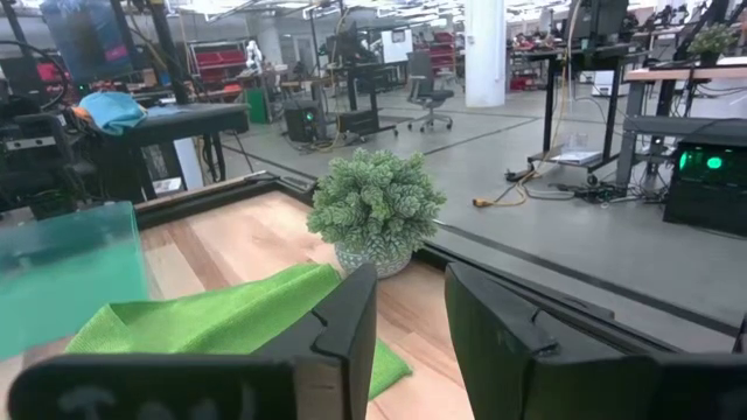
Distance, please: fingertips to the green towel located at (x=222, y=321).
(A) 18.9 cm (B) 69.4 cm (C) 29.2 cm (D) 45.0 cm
C
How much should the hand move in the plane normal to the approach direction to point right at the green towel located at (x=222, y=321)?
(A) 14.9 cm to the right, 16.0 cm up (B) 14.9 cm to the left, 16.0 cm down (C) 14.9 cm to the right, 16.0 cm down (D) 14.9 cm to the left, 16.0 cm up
B
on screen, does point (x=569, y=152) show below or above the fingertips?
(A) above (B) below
A
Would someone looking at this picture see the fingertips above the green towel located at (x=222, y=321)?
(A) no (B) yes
B
